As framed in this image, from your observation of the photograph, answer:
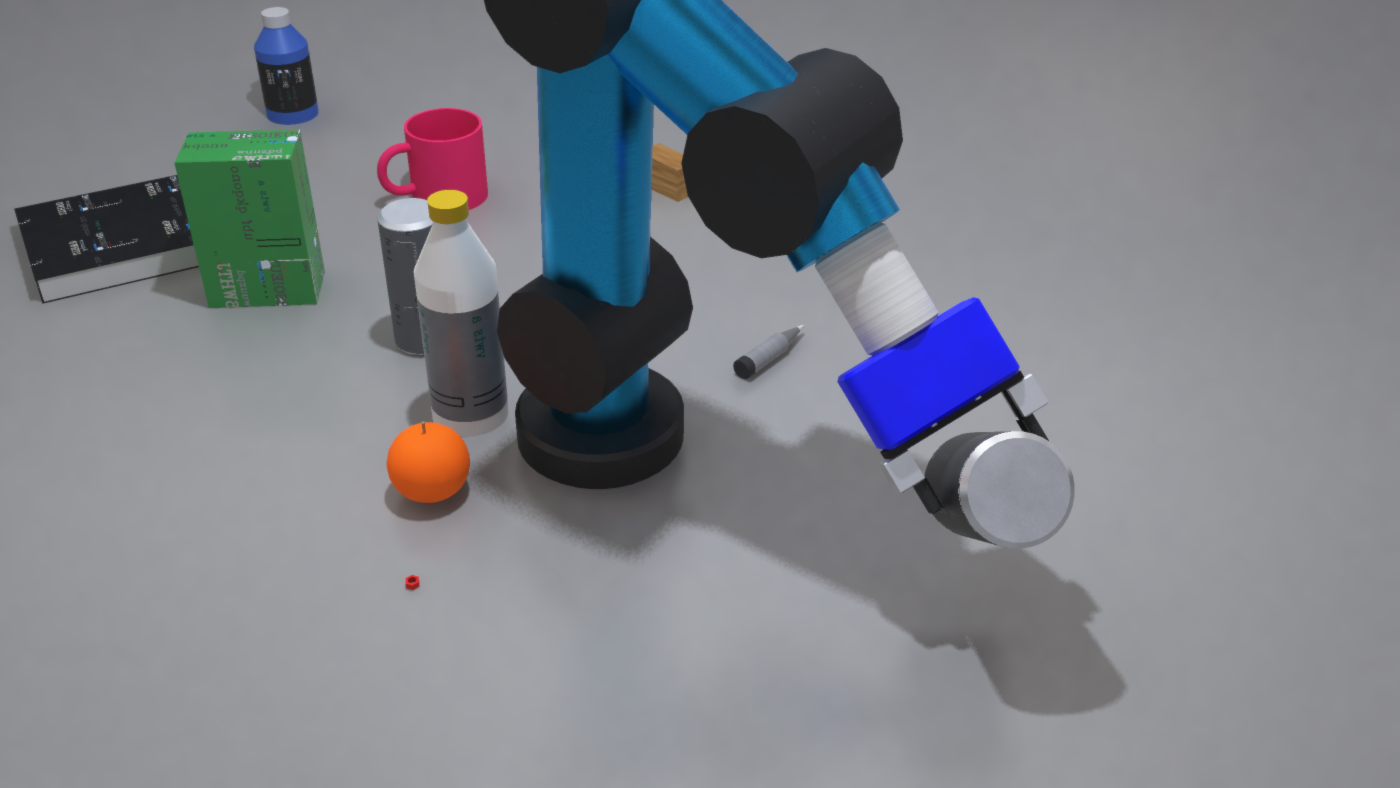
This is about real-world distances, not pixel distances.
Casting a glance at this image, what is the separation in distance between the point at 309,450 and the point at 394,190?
0.394 metres

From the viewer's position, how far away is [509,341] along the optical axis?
1.055 meters

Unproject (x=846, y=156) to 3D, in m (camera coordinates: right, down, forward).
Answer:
(0.093, -0.151, 0.881)

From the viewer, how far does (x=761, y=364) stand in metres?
1.211

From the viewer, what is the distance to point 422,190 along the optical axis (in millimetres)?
1431

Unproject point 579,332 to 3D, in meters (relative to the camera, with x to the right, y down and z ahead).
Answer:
(-0.087, -0.045, 1.003)

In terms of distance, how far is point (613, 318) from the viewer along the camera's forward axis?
3.333 ft

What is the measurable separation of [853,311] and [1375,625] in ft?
1.454

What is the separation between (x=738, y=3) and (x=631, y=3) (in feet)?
3.638

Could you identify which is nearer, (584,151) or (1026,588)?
(584,151)

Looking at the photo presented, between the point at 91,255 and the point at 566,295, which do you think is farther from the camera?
the point at 91,255

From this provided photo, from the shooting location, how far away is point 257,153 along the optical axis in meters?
1.214

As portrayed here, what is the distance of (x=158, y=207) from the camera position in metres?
1.390

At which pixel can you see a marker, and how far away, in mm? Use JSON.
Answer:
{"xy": [764, 352], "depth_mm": 1215}

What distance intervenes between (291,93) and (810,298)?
677 millimetres

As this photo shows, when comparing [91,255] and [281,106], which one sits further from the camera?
[281,106]

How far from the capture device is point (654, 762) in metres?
0.879

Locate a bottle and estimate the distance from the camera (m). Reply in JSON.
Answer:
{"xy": [285, 70], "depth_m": 1.563}

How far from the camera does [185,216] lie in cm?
137.6
